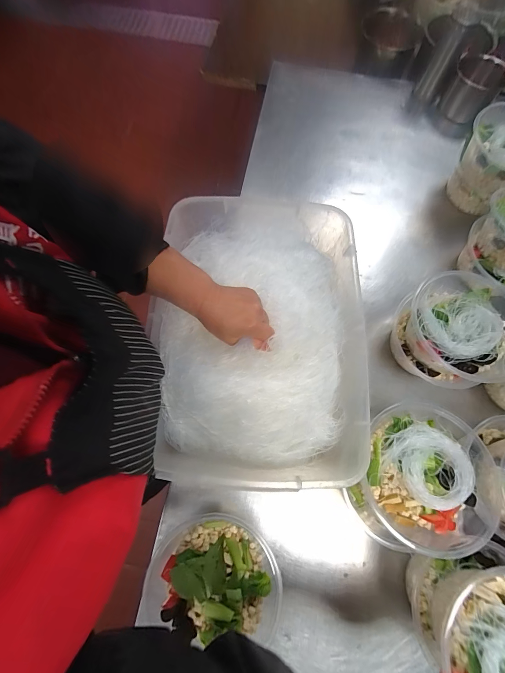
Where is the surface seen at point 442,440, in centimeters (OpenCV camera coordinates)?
(24.1, 13.2, 36.3)

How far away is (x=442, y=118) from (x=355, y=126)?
233mm

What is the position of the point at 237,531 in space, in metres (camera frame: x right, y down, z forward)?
(-0.021, 0.275, 0.406)

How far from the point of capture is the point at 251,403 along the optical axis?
0.366 meters

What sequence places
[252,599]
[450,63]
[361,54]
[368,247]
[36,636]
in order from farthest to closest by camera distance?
[361,54], [450,63], [368,247], [252,599], [36,636]

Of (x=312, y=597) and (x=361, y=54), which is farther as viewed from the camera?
(x=361, y=54)

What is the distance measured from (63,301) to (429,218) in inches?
26.74

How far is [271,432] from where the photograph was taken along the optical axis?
1.244 feet

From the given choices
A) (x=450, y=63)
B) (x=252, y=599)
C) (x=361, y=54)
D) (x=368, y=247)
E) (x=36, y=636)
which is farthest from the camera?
(x=361, y=54)

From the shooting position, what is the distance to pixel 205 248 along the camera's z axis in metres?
0.454

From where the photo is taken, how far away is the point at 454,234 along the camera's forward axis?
0.607 m

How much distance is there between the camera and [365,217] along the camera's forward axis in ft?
1.969

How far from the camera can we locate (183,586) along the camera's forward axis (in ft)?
1.167

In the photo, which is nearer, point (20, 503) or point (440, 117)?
point (20, 503)

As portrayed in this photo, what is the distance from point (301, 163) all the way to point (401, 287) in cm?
34.8

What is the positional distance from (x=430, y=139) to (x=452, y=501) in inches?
30.03

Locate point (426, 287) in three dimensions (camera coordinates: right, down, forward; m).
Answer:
(0.270, -0.076, 0.446)

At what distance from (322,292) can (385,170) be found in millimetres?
415

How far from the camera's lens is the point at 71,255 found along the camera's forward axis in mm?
274

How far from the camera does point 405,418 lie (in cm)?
38.4

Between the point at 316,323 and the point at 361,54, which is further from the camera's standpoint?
the point at 361,54

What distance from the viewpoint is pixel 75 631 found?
0.174 metres

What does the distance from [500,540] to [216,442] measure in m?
0.399
